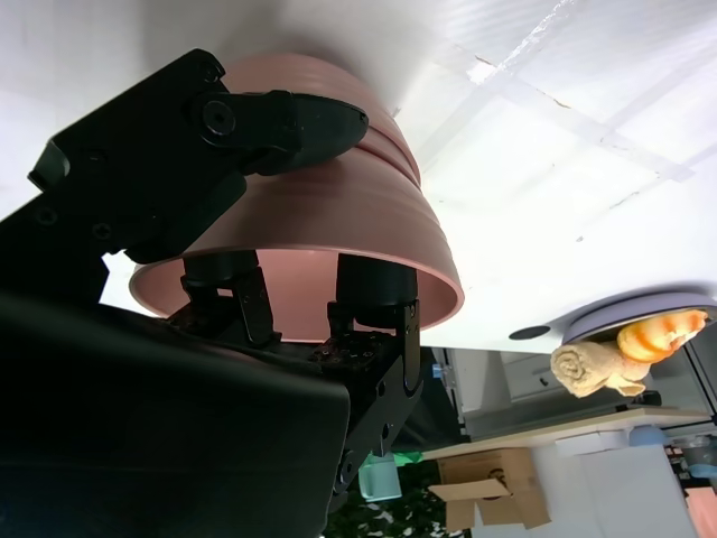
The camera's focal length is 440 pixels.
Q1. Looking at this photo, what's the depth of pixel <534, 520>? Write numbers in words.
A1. One hundred eighty-one centimetres

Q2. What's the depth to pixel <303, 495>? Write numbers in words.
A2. Eight centimetres

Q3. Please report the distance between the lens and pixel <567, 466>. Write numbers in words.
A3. One hundred eighty-two centimetres

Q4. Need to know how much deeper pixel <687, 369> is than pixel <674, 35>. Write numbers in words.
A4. One hundred thirty-four centimetres

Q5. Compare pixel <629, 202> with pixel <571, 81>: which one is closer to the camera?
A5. Pixel <571, 81>

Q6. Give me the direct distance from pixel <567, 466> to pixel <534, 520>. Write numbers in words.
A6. Twenty-six centimetres

